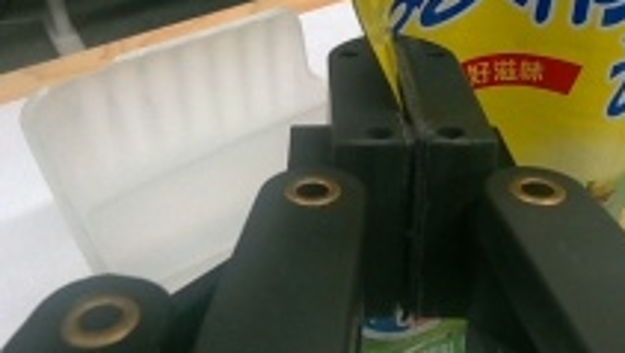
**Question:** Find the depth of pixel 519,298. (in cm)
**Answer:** around 6.5 cm

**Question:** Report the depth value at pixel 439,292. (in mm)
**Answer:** around 86 mm

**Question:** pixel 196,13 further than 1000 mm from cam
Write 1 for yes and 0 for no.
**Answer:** 1

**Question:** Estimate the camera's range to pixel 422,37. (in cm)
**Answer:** around 11.0 cm

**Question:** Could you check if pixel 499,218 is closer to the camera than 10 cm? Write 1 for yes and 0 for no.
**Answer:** 1

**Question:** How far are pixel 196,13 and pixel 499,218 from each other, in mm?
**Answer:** around 1765 mm

